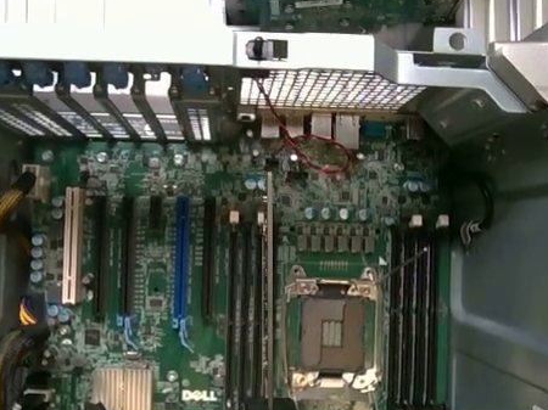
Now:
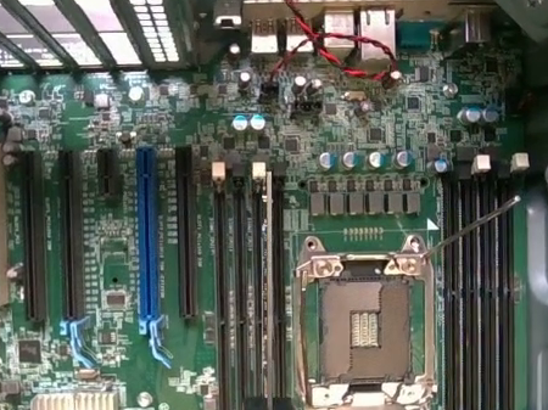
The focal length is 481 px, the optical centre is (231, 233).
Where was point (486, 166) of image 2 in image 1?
[419, 223]
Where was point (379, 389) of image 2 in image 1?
[340, 377]
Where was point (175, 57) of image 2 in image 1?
[209, 137]
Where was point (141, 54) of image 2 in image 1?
[185, 133]
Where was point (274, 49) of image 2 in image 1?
[277, 135]
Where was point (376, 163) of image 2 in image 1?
[344, 216]
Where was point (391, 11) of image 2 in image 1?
[357, 116]
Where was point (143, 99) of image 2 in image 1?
[183, 162]
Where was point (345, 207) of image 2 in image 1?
[321, 246]
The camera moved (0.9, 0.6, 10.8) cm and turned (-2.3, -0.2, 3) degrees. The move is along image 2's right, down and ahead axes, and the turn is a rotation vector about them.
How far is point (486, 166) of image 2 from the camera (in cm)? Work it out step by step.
Match in image 1: (419, 223)
Lens distortion: small
With the camera's turn undone = (419, 223) rotated by (2.3, 0.2, -3) degrees = (420, 194)
Parallax in x = 420 − 486 = -66 px
Pixels from centre = 420 − 231 = 189 px
Depth = (focal length × move right − pixels from centre × move ahead) / parallax = (481 × 0.9 − 189 × 10.8) / (-66) = (432.9 − 2041.2) / (-66) = -1608.3 / (-66) = 24.4 cm
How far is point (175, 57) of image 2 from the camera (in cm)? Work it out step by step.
Match in image 1: (209, 137)
Lens distortion: small
With the camera's turn undone = (209, 137) rotated by (2.3, 0.2, -3) degrees = (205, 118)
Parallax in y = 118 − 57 = 61 px
Pixels from centre = 118 − 233 = -115 px
Depth = (focal length × move down − pixels from centre × move ahead) / parallax = (481 × 0.6 − (-115) × 10.8) / 61 = (288.6 − (-1242)) / 61 = 1530.6 / 61 = 25.1 cm
